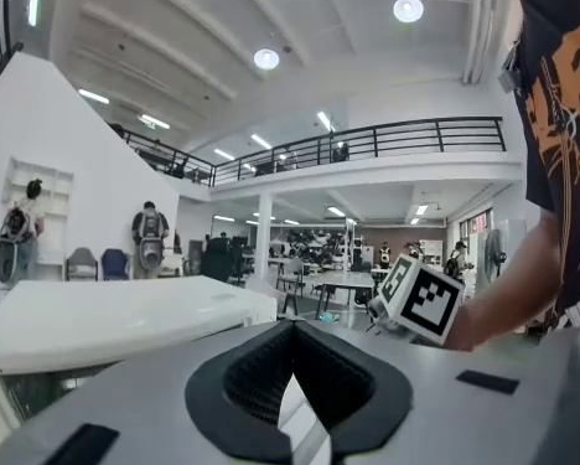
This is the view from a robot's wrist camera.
Of pixel (281, 253) and pixel (362, 227), the camera is closer to pixel (281, 253).
Pixel (378, 265) lies at roughly 6.0 meters from the camera.
By my estimate, pixel (389, 249) is 5.9 meters from the camera.
